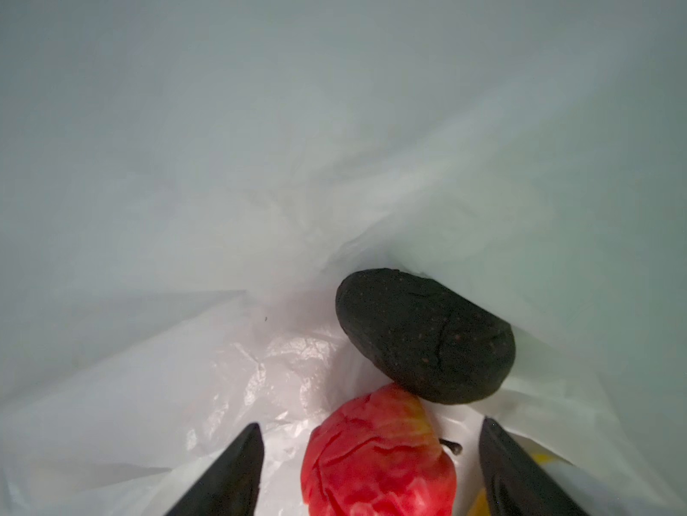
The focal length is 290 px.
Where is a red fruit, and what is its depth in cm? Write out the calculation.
Pixel: (376, 450)
Endpoints: (306, 449), (443, 449)
Span in pixels = 443 - 306 = 137 px
Physical span ≈ 6.4 cm
Depth = focal length × physical span / span in pixels = 290 × 6.4 / 137 = 13.5 cm
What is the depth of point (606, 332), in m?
0.16
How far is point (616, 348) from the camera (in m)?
0.16
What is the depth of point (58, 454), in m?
0.21
